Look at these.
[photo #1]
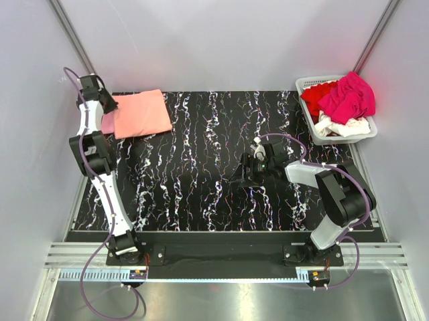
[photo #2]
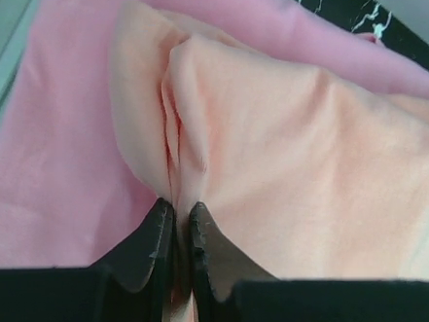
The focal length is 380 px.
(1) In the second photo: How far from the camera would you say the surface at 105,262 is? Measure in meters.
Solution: 0.081 metres
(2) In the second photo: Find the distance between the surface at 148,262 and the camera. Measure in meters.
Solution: 0.081 metres
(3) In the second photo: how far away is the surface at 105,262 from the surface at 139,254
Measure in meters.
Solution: 0.009 metres
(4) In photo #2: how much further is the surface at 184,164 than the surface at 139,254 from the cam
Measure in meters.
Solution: 0.040 metres
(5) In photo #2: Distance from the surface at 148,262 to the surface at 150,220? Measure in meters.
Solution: 0.032 metres
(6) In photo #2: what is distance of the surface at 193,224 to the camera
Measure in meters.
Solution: 0.112 metres
